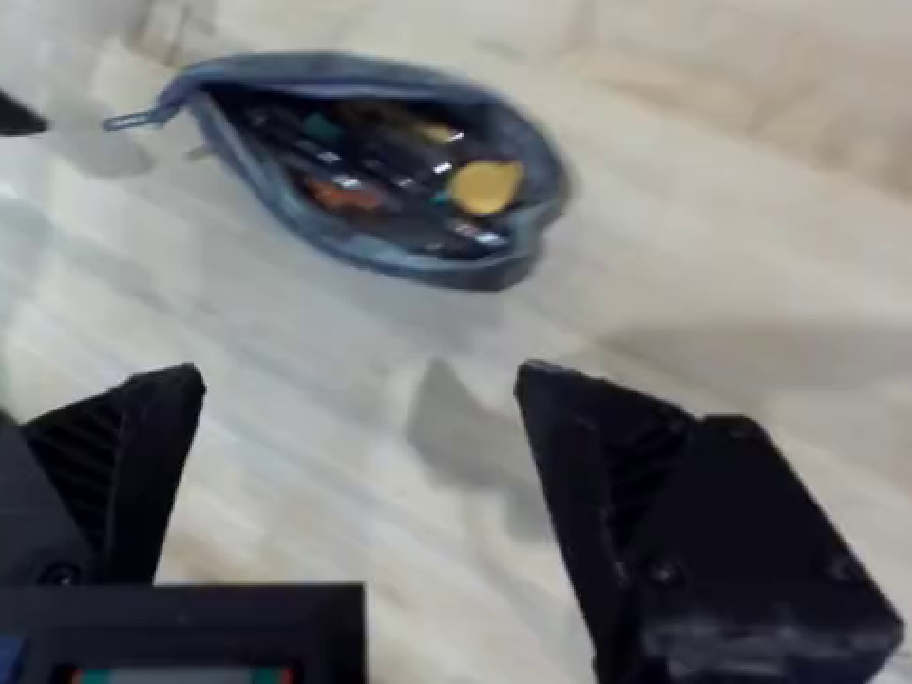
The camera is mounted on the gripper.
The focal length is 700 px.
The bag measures 0.096 meters across.
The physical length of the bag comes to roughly 0.234 meters.
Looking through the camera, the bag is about 0.359 meters away.
